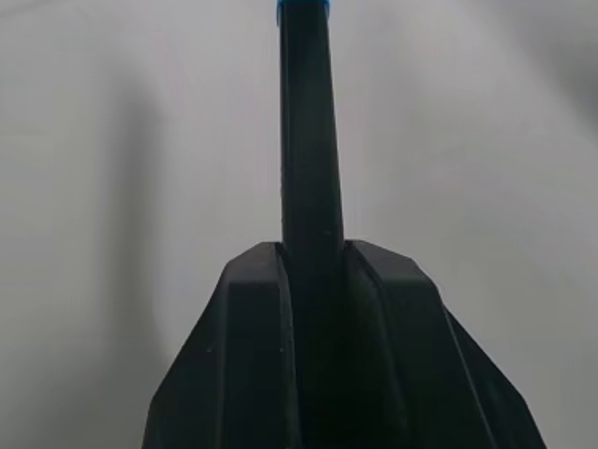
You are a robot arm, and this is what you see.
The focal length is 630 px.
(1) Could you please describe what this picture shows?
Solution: The picture shows a dark, angular gripper-like part at the bottom with a long, straight dark piece extending up to a bit of blue at the top edge, all against a pale grey surface with soft shadows.
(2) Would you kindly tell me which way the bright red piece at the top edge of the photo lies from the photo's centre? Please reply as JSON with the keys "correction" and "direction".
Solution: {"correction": "The piece at the top edge is blue, not red.", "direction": "above"}
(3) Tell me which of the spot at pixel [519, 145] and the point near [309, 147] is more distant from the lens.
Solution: the spot at pixel [519, 145]
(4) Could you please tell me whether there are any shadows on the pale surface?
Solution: Yes, there are soft, blurry shadows on the pale surface.
